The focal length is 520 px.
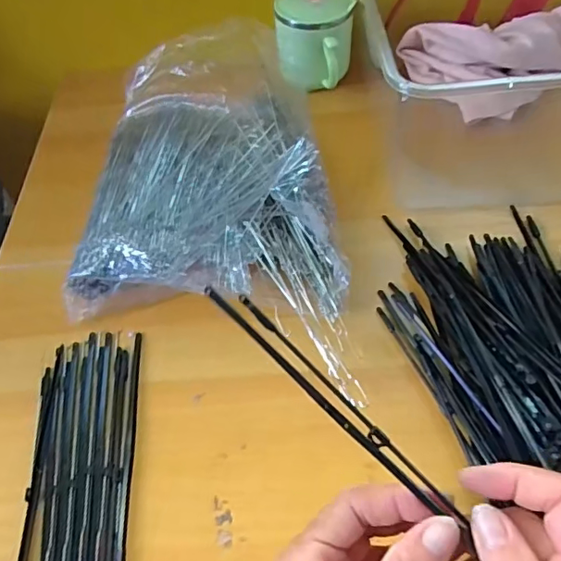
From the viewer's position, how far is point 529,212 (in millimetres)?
443

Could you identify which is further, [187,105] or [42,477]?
[187,105]

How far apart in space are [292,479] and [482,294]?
189mm

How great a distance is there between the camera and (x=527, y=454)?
308 millimetres

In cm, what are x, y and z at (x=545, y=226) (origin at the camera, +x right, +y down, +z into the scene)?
(22.2, -4.5, 43.3)

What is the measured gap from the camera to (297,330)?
36.5 centimetres

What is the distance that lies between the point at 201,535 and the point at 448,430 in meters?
0.168

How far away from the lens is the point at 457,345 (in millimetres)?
358

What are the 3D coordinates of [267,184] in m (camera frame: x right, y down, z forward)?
(-0.011, -0.079, 0.426)

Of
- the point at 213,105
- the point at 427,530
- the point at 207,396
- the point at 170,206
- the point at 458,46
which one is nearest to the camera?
the point at 427,530

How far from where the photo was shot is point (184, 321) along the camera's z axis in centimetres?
40.4

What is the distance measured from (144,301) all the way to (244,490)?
0.546 ft

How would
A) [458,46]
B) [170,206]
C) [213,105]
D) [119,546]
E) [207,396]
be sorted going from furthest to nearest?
[458,46] → [213,105] → [170,206] → [207,396] → [119,546]

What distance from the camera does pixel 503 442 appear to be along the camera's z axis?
31.8cm

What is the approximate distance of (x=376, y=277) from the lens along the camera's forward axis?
1.359 ft

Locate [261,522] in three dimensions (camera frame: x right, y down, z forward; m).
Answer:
(-0.012, 0.149, 0.319)

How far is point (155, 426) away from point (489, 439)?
0.219 meters

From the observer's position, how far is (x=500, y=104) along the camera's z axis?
1.652 ft

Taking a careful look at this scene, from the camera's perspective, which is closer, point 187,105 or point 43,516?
point 43,516

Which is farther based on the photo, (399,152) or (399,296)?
(399,152)

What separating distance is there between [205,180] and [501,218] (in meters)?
0.254

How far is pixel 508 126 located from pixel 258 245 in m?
0.290

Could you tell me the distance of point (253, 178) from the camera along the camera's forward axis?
43.0 cm
